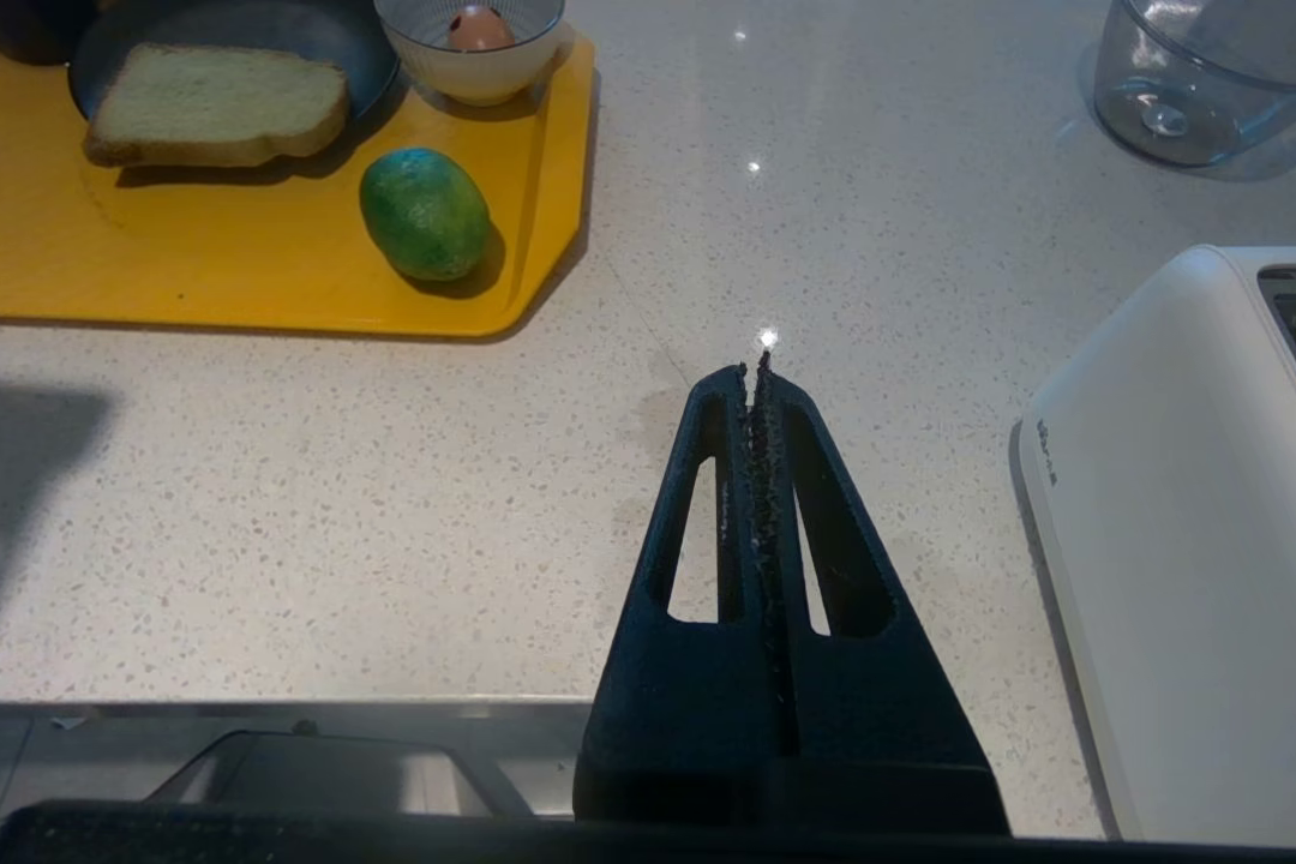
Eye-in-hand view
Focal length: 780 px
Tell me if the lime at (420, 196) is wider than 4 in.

no

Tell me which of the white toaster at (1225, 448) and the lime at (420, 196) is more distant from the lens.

the lime

